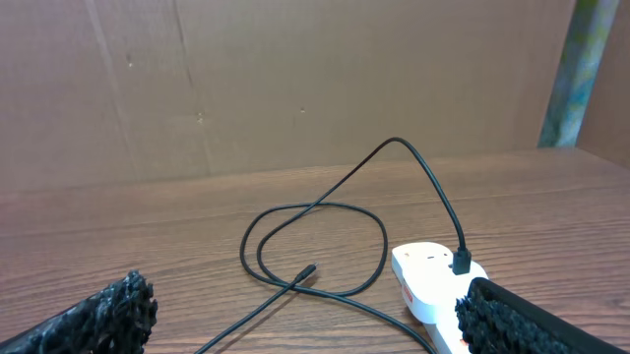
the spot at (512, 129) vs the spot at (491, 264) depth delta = 271mm
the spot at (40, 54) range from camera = 540mm
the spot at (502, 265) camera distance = 351mm
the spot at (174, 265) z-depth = 393mm
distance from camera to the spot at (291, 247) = 410mm
